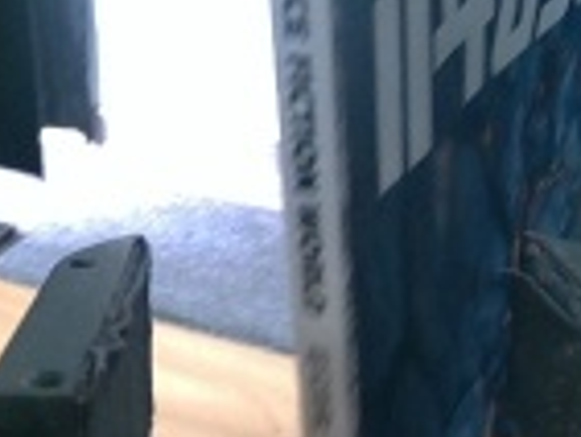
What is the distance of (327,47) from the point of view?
7.6cm

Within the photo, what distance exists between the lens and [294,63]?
7.7 centimetres

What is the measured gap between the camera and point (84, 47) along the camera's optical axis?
6.058 feet

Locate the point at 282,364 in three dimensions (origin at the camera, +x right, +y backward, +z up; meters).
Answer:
(-0.004, -0.402, -0.066)

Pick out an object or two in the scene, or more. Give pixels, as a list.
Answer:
- magazine (459, 10)

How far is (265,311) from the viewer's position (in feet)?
4.731

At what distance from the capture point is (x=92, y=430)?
2.83 inches

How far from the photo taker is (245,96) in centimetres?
180.3

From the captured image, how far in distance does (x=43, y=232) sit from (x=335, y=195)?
161.8cm

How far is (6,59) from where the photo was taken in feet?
4.515

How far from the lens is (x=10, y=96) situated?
1.404 meters

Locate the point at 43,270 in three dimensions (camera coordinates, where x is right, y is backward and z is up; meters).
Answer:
(-0.426, -1.525, -0.089)
